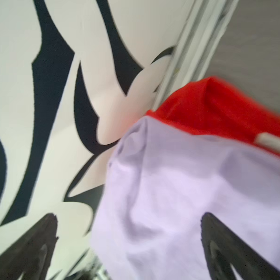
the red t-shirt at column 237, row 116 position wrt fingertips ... 0.12 metres to the right; 0.03 metres up; 0.09 metres forward
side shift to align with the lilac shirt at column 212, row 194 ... 0.07 metres to the right
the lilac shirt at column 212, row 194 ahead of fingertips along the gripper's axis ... 0.03 metres
